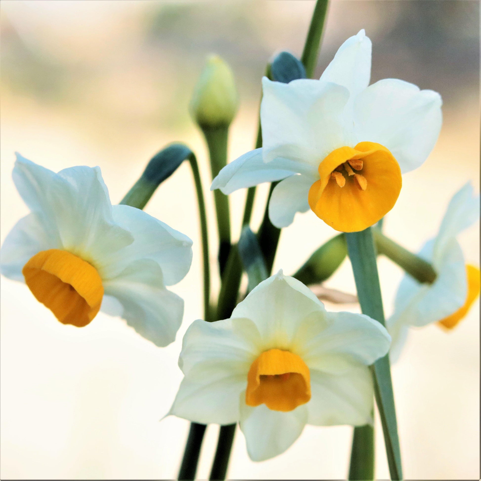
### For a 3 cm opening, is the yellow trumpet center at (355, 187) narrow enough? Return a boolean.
True

